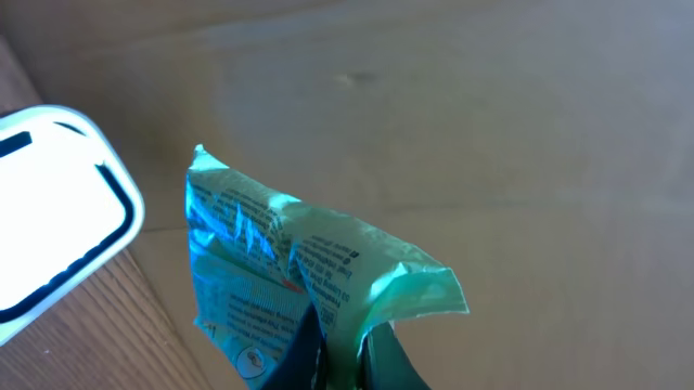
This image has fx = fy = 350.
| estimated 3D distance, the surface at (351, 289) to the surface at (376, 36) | 17 cm. |
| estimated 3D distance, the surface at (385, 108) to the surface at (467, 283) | 16 cm. |
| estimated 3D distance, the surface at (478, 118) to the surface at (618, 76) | 8 cm. |
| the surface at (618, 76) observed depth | 20 cm. |
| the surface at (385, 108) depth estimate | 23 cm. |
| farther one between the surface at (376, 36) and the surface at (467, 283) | The surface at (467, 283). |
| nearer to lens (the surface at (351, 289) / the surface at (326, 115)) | The surface at (351, 289). |
